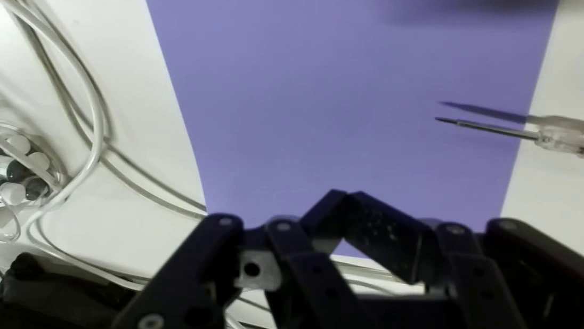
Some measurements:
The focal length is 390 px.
Depth estimate for point (91,201), please. Report lengths in cm. Return JSON. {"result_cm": 45}
As seen in the photo, which lies farther from the camera: point (14,281) or point (173,151)? Return JSON. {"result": "point (14,281)"}
Give the 3D distance separating point (91,201) and point (14,281). Report lengths in cm. Return JSON. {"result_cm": 23}
How far from the camera would you say point (319,186) is in cm? Return JSON. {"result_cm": 35}
